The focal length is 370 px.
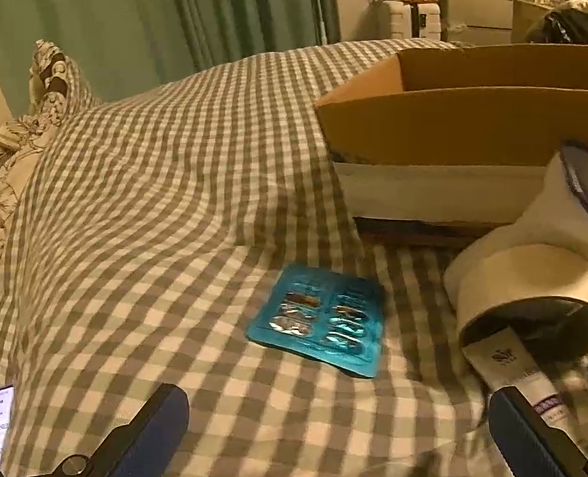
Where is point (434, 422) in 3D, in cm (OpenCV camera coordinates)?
(5.9, 7.8, 13.3)

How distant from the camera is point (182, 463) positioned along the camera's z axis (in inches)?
4.05

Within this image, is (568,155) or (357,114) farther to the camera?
(357,114)

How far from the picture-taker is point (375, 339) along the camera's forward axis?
0.631 ft

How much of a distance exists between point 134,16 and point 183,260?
162.9cm

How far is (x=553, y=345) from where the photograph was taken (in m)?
0.154

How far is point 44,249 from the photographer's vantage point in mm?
271

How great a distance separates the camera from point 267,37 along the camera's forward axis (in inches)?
81.44

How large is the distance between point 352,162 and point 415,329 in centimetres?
11.3

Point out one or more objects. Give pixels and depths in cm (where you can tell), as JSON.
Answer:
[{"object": "lit phone", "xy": [1, 423]}, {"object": "white tube", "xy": [518, 371], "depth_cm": 14.6}, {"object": "cardboard box", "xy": [494, 115], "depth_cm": 16.3}, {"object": "teal blister pack", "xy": [323, 324], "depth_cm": 19.5}, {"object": "tape roll", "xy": [523, 287], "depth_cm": 13.3}]

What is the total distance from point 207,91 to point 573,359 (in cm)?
62.1

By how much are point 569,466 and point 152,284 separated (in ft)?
0.677

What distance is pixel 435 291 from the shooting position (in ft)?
0.740

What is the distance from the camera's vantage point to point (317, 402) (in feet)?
0.463

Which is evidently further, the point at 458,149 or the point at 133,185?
the point at 133,185

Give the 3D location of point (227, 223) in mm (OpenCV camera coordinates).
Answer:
(-61, -15, 333)

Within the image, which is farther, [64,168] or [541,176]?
[64,168]

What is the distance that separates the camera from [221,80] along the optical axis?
0.612 metres
